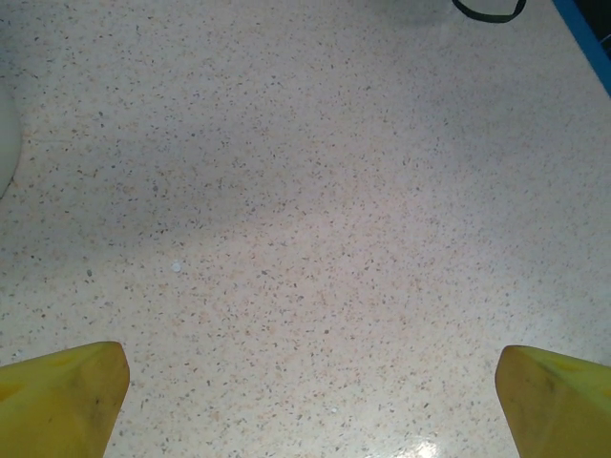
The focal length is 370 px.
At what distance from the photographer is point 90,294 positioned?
279 mm

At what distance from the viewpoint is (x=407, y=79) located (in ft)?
1.440

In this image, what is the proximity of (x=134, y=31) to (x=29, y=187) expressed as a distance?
181mm

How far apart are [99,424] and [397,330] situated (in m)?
0.292

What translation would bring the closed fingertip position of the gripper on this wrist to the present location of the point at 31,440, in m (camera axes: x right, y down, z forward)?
(-0.049, 0.002, -0.030)

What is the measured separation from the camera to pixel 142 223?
306mm

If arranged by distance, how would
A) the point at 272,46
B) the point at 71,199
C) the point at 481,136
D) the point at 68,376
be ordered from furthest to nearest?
the point at 481,136, the point at 272,46, the point at 71,199, the point at 68,376

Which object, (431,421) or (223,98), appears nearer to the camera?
(431,421)

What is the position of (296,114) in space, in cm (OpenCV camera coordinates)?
(-0.9, -11.7, 38.0)

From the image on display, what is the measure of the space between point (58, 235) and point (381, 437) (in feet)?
1.002

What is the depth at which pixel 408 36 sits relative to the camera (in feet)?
1.516

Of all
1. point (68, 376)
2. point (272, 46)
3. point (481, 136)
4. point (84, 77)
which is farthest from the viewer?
point (481, 136)

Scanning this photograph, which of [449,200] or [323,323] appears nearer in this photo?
[323,323]

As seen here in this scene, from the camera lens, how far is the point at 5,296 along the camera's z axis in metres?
0.264

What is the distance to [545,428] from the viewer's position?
0.075 metres

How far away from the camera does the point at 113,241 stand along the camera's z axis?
295 mm

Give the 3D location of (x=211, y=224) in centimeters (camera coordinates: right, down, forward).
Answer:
(-8.1, -0.3, 32.1)

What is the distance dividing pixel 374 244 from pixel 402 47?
26.2cm

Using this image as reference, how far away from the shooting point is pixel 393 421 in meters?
0.312

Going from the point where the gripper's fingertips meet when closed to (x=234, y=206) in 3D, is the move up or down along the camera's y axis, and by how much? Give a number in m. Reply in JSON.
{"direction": "up", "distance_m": 0.054}

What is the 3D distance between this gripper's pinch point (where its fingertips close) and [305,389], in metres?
0.230

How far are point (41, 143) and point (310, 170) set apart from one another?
0.758 ft

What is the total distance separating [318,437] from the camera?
0.292 m

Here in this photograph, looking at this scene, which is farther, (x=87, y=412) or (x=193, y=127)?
(x=193, y=127)

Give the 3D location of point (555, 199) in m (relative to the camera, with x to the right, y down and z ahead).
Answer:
(0.303, -0.035, 0.447)

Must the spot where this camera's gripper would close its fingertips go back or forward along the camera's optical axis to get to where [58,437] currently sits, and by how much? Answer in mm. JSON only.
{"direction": "back", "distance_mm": 23}

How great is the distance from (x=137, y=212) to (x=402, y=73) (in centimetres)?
33.3
